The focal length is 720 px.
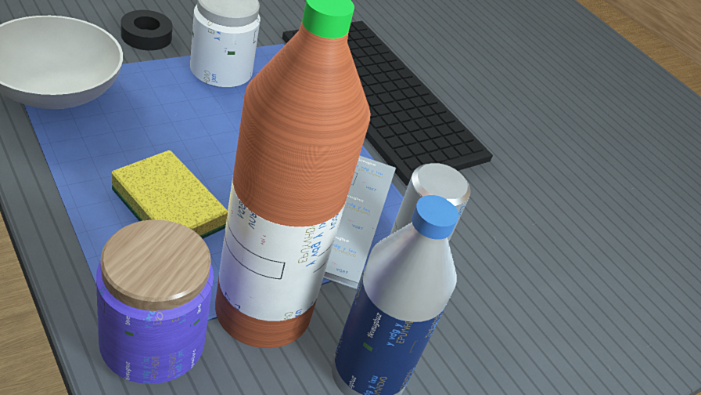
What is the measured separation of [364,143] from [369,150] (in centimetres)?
1.3

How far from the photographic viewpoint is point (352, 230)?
0.736 meters

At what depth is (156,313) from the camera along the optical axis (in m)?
0.517

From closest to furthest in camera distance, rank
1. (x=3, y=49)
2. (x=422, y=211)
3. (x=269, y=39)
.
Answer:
(x=422, y=211) < (x=3, y=49) < (x=269, y=39)

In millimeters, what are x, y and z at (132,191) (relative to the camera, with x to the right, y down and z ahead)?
(-207, -6, 689)

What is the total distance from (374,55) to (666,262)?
448mm

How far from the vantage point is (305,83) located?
1.502 feet

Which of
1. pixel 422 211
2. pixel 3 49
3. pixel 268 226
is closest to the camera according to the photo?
pixel 422 211

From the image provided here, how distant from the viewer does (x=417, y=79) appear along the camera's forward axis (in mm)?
957

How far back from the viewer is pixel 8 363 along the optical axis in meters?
1.405

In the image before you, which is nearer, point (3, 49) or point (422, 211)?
point (422, 211)

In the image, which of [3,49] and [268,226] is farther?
[3,49]

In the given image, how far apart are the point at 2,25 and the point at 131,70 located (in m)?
0.142

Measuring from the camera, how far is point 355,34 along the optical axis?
0.998 meters

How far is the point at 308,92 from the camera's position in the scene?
0.459 m

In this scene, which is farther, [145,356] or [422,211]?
[145,356]

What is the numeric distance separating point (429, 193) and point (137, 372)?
0.275 meters

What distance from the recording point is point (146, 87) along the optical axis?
2.767 feet

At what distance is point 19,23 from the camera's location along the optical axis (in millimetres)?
809

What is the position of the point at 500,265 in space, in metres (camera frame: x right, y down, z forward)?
(0.158, 0.071, 0.764)

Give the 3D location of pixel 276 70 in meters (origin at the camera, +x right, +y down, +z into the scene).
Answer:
(-0.048, -0.082, 0.468)

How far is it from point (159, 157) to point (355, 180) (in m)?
0.209

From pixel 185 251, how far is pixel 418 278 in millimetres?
175
